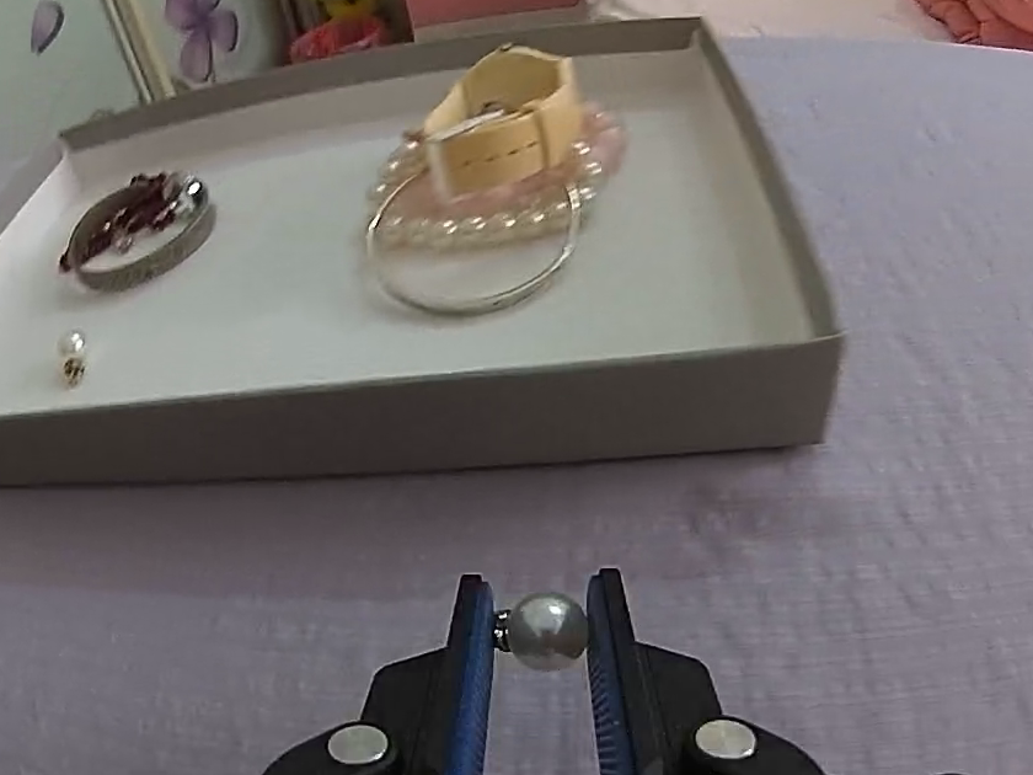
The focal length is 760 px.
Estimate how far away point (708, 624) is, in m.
0.15
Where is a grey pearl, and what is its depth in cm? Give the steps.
Pixel: (550, 630)
Edges: (542, 593), (542, 671)
Size in the image = 671 - 593 = 78 px
Real size ≈ 1.3 cm
Distance from the camera = focal length × real size / size in the image = 760 × 1.3 / 78 = 12.7 cm
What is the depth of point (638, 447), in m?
0.17
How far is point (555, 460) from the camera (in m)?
0.18
